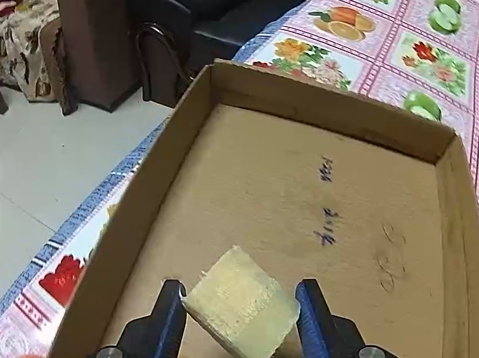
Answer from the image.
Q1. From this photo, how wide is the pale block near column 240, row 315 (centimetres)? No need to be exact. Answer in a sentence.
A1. To grasp the pale block near column 240, row 315, the gripper must open about 3 centimetres.

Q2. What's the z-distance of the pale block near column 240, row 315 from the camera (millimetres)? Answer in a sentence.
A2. The range from the camera to the pale block near column 240, row 315 is 104 millimetres.

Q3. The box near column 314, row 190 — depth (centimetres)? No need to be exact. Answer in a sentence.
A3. The box near column 314, row 190 is at a depth of 24 centimetres.

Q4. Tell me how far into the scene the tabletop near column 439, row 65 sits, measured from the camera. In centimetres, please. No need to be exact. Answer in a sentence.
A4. From the lens, the tabletop near column 439, row 65 is about 35 centimetres away.

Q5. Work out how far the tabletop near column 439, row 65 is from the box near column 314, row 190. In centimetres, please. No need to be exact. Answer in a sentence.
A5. Measured point to point, the tabletop near column 439, row 65 and the box near column 314, row 190 are 27 centimetres apart.

